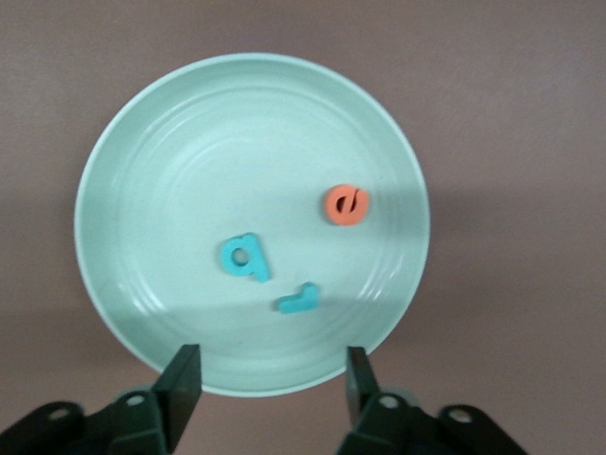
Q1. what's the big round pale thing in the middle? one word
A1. plate

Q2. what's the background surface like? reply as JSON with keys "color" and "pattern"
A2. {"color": "brown", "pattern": "plain"}

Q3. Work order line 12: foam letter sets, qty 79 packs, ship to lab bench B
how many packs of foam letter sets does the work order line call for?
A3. 79 packs

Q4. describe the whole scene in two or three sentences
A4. A pale mint green plate sits on a plain brownish surface, seen from above. Three small pieces lie on it: two blue and one orange, and they look like toy letters. Two black gripper fingers reach in from the bottom edge.

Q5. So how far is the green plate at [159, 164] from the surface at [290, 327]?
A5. 13.0 centimeters

